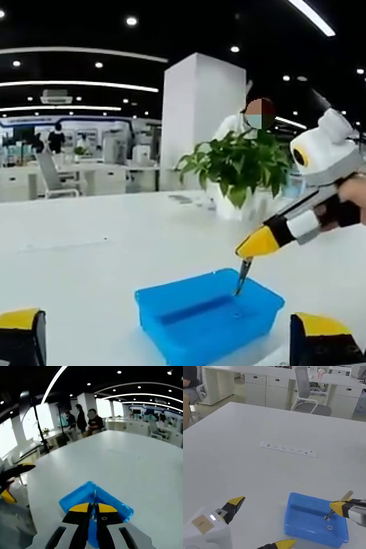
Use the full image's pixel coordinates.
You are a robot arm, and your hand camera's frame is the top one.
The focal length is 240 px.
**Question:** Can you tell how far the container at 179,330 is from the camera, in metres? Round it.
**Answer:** That's 0.27 metres.

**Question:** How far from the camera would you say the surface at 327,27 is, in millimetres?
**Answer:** 1687 millimetres, roughly.

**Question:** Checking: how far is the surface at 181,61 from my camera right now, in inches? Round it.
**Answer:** About 136 inches from the camera.

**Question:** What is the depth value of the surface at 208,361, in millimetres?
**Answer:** Its depth is about 212 millimetres.

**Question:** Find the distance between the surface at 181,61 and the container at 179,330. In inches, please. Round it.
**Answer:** Best guess: 151 inches.

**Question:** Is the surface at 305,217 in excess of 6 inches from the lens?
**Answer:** Yes.

